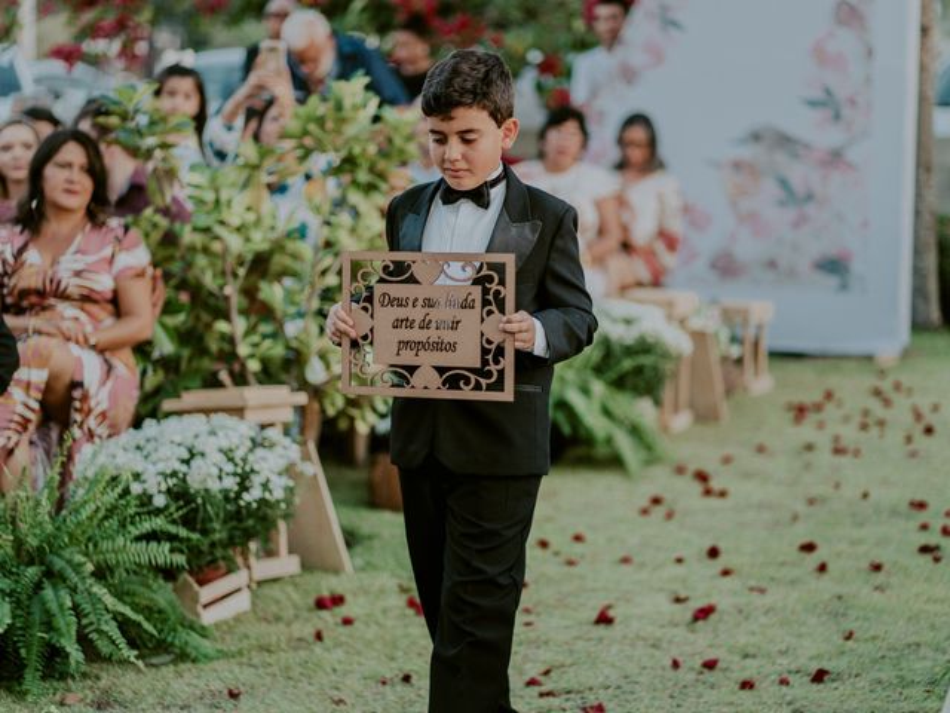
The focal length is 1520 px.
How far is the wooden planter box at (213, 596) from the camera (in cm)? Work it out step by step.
Edge pixels: (176, 591), (251, 591)
Physical size ≈ 23.9 cm
Size in the image = 251 − 176 = 75 px
Depth = focal length × physical size ÷ size in the image = 1520 × 23.9 ÷ 75 = 484.4 cm
